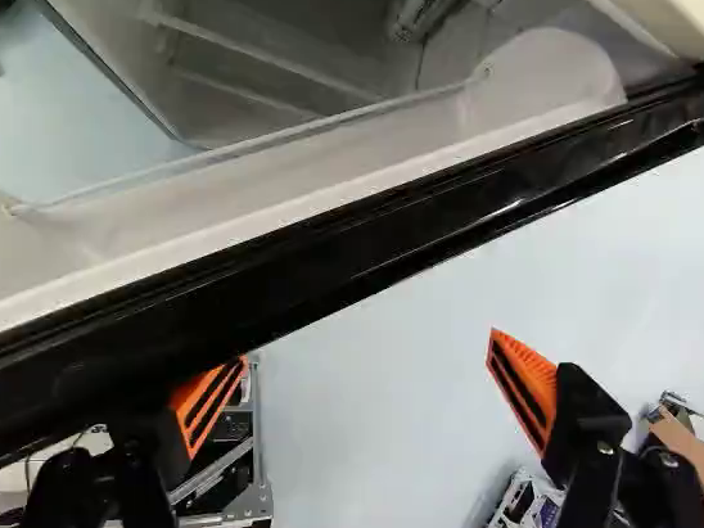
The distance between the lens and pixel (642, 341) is 1503 millimetres.
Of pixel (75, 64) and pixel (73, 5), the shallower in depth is pixel (73, 5).
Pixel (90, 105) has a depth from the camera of 699 millimetres.
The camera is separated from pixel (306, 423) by 978 millimetres.
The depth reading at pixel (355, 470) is 1066 millimetres.
